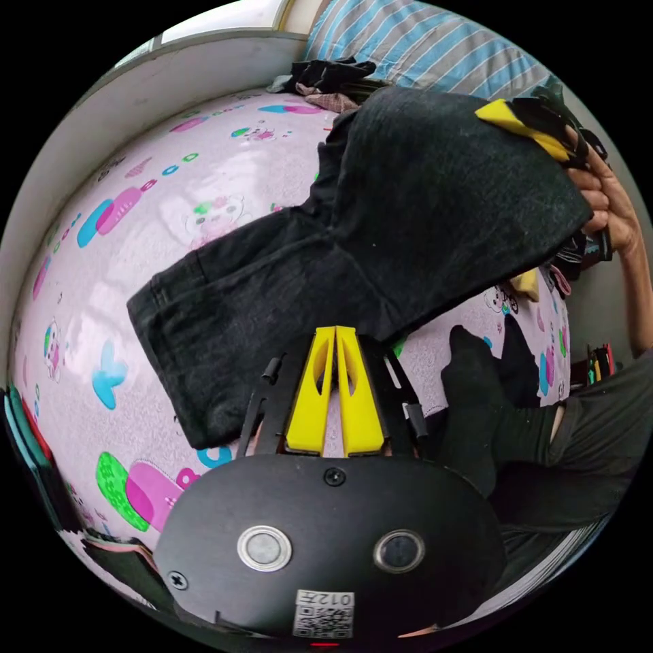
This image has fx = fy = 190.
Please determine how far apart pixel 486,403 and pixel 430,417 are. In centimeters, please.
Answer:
9.0 cm
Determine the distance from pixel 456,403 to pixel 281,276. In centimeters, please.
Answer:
28.9 cm
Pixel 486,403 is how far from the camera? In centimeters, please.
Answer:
18.9 cm
